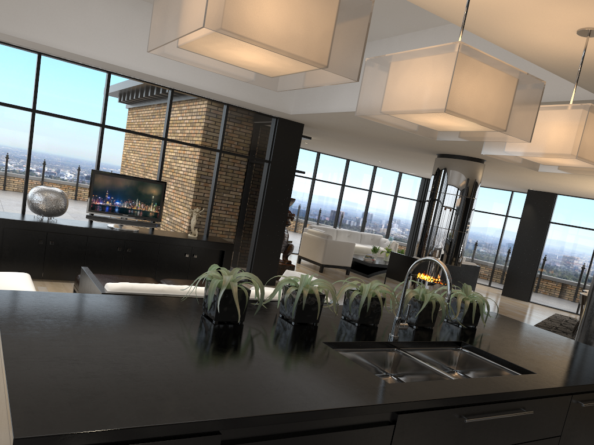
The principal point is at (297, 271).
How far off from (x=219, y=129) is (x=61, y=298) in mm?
6124

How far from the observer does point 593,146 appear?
2428 millimetres

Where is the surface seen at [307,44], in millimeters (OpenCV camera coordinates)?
(31, -684, 1541)

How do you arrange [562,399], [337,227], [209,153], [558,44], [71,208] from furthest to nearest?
[337,227], [209,153], [71,208], [558,44], [562,399]

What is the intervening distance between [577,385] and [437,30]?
4.25 m

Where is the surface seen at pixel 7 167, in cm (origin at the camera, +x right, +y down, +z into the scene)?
(-363, -130, 643)

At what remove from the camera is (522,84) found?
6.81 feet

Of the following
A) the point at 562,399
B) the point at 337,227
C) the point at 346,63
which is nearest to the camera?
the point at 346,63

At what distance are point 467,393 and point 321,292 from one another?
835 mm

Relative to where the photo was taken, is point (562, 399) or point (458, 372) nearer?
point (562, 399)

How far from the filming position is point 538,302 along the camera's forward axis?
41.8ft

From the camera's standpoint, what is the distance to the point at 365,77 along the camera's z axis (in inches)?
90.2

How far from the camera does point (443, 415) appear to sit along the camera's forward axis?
5.76ft

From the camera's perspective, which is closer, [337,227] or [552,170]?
[552,170]

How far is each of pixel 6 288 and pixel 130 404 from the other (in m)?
3.54

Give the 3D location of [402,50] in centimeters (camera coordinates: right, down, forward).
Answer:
(117, -244, 565)

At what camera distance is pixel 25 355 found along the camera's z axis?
1.45m

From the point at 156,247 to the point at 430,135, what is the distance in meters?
5.06

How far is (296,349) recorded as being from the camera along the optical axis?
6.46 feet

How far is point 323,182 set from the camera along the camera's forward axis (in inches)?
539

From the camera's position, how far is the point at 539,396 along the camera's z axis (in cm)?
205

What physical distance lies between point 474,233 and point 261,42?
47.0 feet

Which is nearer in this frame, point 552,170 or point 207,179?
point 552,170
